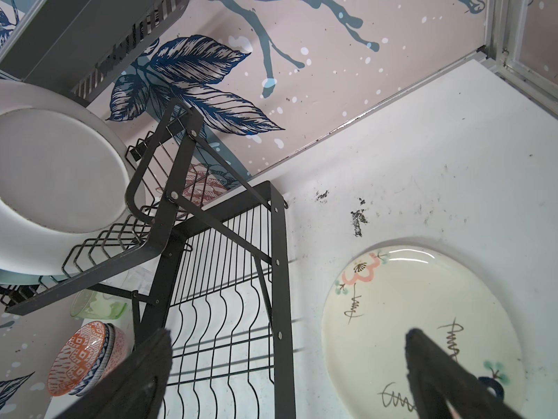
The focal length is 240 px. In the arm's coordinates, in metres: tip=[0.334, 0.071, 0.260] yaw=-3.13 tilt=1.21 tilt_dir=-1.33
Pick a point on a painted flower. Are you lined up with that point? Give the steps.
Painted flower: pixel (358, 271)
Spot straight below the gripper: (400, 382)
Error right in the image ≈ -0.019 m
Error up in the image ≈ 0.119 m
Image right, in the arm's axes = (cos(yaw), sin(yaw)) = (cos(-3.13), sin(-3.13)) = (-1.000, -0.012)
Image up, in the arm's axes = (-sin(yaw), cos(yaw)) = (0.012, -1.000)
Move = error right * image right + error up * image up = -0.019 * (-1.000, -0.012) + 0.119 * (0.012, -1.000) = (0.020, -0.119) m
Target = tip + move = (0.334, 0.071) + (0.020, -0.119) = (0.354, -0.048) m
Length of the move = sqrt(0.020^2 + (-0.119)^2) = 0.121 m
Lined up (within 0.02 m)? 0.121 >= 0.02, so no
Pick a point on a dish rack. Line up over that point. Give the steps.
Dish rack: pixel (218, 295)
Spot straight below the gripper: (400, 382)
Error right in the image ≈ -0.283 m
Error up in the image ≈ 0.135 m
Image right, in the arm's axes = (cos(yaw), sin(yaw)) = (cos(-3.13), sin(-3.13)) = (-1.000, -0.012)
Image up, in the arm's axes = (-sin(yaw), cos(yaw)) = (0.012, -1.000)
Move = error right * image right + error up * image up = -0.283 * (-1.000, -0.012) + 0.135 * (0.012, -1.000) = (0.285, -0.132) m
Target = tip + move = (0.334, 0.071) + (0.285, -0.132) = (0.619, -0.061) m
Length of the move = sqrt(0.285^2 + (-0.132)^2) = 0.314 m
Lined up before the move (within 0.02 m)? 0.314 >= 0.02, so no
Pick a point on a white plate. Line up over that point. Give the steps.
White plate: pixel (402, 288)
Spot straight below the gripper: (400, 382)
Error right in the image ≈ 0.030 m
Error up in the image ≈ 0.091 m
Image right, in the arm's axes = (cos(yaw), sin(yaw)) = (cos(-3.13), sin(-3.13)) = (-1.000, -0.012)
Image up, in the arm's axes = (-sin(yaw), cos(yaw)) = (0.012, -1.000)
Move = error right * image right + error up * image up = 0.030 * (-1.000, -0.012) + 0.091 * (0.012, -1.000) = (-0.029, -0.091) m
Target = tip + move = (0.334, 0.071) + (-0.029, -0.091) = (0.305, -0.020) m
Length of the move = sqrt((-0.029)^2 + (-0.091)^2) = 0.096 m
Lined up before the move (within 0.02 m)? 0.096 >= 0.02, so no
